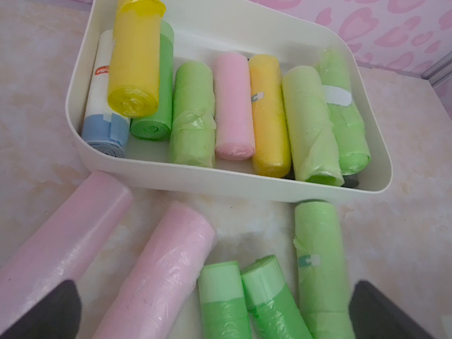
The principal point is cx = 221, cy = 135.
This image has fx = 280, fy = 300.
From the gripper's fingertips, what is the position of the light green roll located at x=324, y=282, in inches? Axes: x right, y up, z backward. -> (4.2, -3.2, -7.0)
